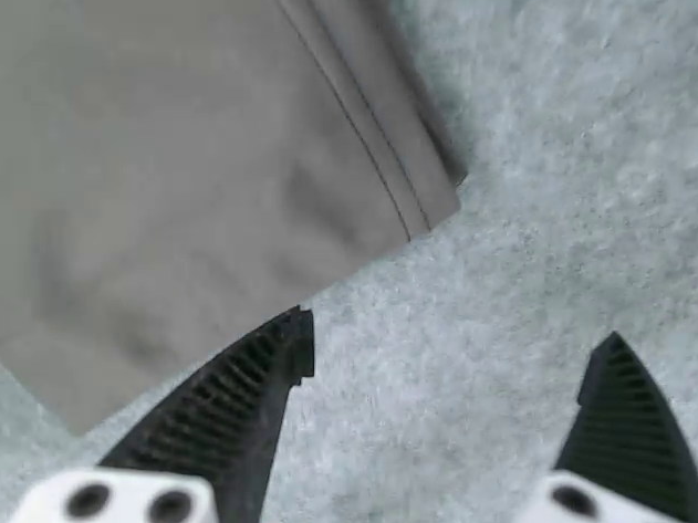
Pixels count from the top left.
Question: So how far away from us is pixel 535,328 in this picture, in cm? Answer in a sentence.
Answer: In this image, the depth of pixel 535,328 is roughly 19.1 cm.

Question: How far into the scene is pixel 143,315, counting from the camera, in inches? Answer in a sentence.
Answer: From the viewpoint of this photo, pixel 143,315 is 7.7 in away.

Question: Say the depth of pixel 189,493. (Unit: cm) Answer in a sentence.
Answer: From the viewpoint of this photo, pixel 189,493 is 7.4 cm away.

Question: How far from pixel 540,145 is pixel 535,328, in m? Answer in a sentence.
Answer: The 3D distance between pixel 535,328 and pixel 540,145 comes to 0.070 m.

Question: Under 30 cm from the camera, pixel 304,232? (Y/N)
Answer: Y

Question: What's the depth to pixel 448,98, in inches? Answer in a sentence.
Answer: In this image, the depth of pixel 448,98 is roughly 6.1 in.

